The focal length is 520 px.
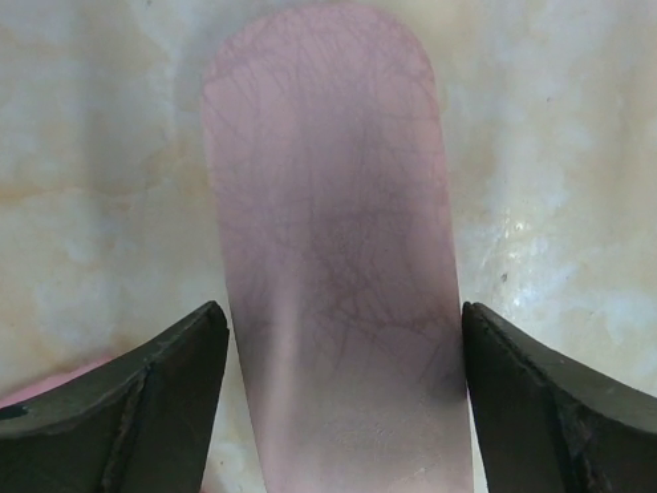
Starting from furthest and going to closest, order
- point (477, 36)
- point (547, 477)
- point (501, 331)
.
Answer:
1. point (477, 36)
2. point (501, 331)
3. point (547, 477)

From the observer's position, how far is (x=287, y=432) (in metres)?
0.13

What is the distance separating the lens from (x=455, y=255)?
16.4cm

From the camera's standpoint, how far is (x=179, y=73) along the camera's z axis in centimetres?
15.1

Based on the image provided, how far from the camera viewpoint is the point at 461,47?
153 mm

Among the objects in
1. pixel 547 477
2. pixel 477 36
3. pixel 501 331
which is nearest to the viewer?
pixel 547 477

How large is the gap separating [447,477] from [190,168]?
113 mm

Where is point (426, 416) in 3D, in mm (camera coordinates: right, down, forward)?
(26, 44, 134)

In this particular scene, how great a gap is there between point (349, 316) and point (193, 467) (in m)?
0.05

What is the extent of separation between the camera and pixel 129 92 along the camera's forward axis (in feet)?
0.50

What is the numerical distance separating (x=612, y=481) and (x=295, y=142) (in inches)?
3.76

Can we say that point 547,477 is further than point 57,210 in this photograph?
No

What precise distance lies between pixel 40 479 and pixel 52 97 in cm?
12.3

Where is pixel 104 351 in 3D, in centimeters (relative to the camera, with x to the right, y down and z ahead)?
(-7.1, 3.3, 16.4)

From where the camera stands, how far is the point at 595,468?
70 millimetres

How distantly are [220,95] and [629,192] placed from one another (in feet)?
0.43

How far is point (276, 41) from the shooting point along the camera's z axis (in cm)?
12.9

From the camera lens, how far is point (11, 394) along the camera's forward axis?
0.17m

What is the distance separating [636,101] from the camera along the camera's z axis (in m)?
0.16

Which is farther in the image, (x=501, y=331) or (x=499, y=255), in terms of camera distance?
(x=499, y=255)

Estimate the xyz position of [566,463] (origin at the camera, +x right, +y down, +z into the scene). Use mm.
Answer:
(37, 34, 79)

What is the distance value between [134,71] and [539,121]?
12.2cm
